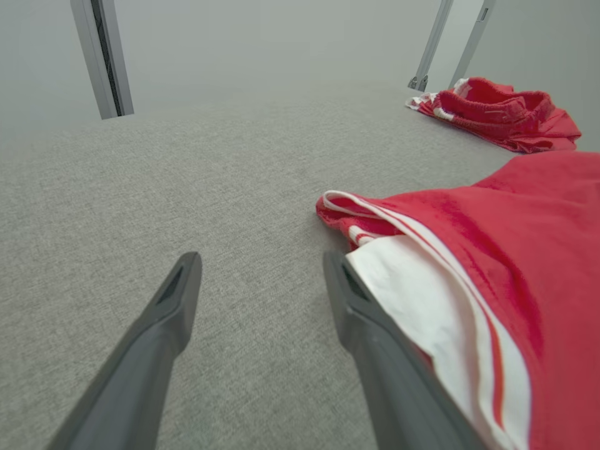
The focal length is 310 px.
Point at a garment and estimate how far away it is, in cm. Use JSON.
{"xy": [512, 117], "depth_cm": 30.0}
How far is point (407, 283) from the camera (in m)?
0.127
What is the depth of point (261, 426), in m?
0.113
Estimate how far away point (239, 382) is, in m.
0.122
